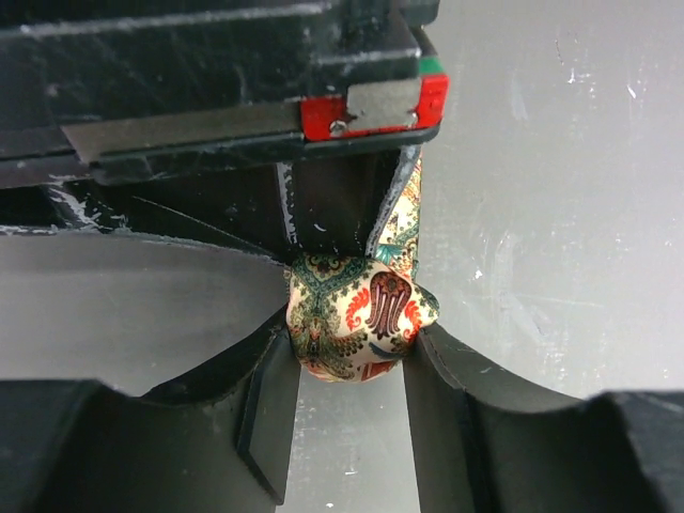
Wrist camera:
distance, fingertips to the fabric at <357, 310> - 3.6 cm
